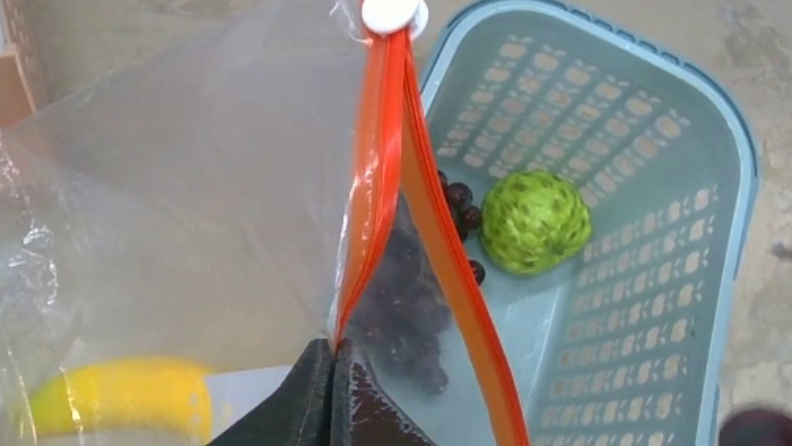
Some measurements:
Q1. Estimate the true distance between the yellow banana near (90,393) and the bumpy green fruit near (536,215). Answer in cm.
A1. approx. 29.6 cm

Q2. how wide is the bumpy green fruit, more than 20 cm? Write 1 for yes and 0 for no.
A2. 0

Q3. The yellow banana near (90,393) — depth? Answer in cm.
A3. approx. 25.0 cm

